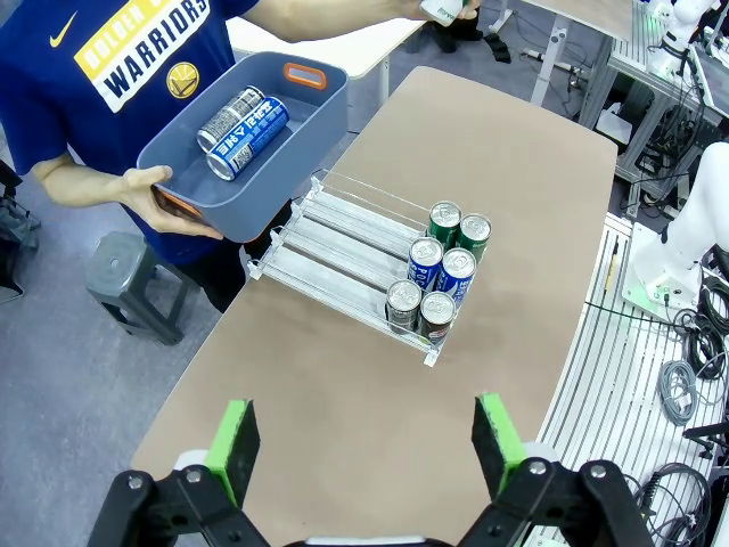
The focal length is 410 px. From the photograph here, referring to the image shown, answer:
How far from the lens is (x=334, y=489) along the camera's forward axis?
594mm

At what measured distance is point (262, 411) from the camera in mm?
653

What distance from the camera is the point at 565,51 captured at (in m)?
2.507

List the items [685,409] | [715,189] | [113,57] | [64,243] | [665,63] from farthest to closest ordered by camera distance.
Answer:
[64,243]
[665,63]
[685,409]
[715,189]
[113,57]

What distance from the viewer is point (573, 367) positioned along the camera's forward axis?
0.794 metres

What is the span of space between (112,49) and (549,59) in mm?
1722

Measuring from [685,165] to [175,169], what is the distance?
7.053 feet

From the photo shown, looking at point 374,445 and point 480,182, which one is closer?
point 374,445

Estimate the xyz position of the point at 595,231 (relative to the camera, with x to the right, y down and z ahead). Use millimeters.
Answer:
(493, -96, 786)

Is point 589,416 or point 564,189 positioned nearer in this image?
point 589,416

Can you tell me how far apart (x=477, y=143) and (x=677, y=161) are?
1.522 meters

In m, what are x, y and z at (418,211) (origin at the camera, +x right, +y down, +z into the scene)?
(0.106, -0.131, 0.815)

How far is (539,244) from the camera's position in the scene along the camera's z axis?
77.6 centimetres

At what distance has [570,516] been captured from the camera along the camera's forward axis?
0.288 ft

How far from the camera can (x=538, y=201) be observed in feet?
2.698

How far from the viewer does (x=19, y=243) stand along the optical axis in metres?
1.724

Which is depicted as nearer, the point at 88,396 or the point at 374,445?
the point at 374,445

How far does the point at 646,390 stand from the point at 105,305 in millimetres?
1844

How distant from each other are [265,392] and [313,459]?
0.462 ft

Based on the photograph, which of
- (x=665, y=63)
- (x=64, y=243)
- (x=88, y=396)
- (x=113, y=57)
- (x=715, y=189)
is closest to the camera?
(x=113, y=57)

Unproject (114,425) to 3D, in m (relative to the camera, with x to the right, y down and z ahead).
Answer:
(-1.083, 0.643, 1.456)

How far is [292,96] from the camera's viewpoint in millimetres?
616

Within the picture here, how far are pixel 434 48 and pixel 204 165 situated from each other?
2.452m
